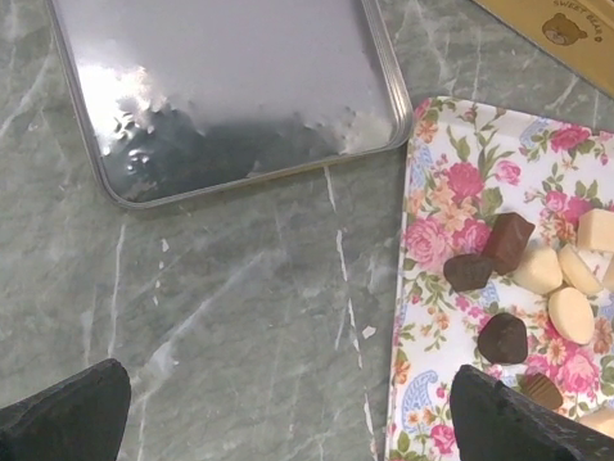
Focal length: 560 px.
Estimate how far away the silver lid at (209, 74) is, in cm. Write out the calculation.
Real span ≈ 18.9 cm
Edges: (74, 107), (385, 33)
Span in the image = sqrt((385 - 74)^2 + (107 - 33)^2) = 320 px
Depth = focal length * real span / span in the image = 560 * 18.9 / 320 = 33.1 cm
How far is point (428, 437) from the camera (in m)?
0.343
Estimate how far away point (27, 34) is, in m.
0.286
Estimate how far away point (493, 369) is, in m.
0.356
